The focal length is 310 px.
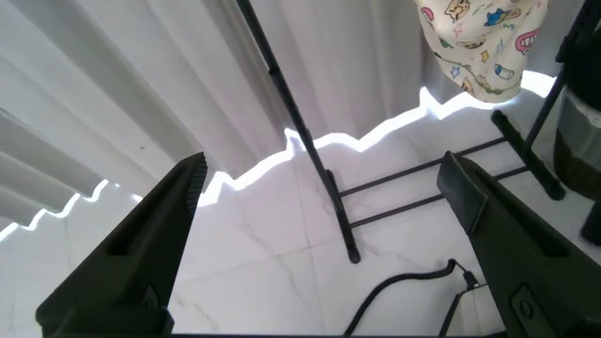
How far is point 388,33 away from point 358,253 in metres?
0.803

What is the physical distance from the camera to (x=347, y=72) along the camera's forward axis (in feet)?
3.928

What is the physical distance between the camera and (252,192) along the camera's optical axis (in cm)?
136.7

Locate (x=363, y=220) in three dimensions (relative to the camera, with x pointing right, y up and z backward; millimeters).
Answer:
(255, -195, -1180)

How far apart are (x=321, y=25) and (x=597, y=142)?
0.865 metres

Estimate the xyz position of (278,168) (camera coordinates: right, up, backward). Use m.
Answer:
(-0.087, 0.004, -1.393)

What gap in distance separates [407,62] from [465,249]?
73.1cm

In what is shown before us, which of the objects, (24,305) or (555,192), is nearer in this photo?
(555,192)

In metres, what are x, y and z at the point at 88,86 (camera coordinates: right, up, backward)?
(-0.710, 0.281, -1.036)

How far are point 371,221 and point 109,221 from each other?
1252mm

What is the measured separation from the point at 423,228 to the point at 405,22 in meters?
0.738

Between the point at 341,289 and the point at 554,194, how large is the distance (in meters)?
0.790

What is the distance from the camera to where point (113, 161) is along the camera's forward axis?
1.338 meters

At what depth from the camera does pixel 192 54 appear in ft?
3.350

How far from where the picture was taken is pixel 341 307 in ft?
3.422

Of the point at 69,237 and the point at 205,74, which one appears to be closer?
the point at 205,74

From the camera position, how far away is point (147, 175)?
142.9cm

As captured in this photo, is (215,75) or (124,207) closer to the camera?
(215,75)

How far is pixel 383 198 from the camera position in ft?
3.959

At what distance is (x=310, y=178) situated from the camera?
1.331m

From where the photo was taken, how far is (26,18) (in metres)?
0.849
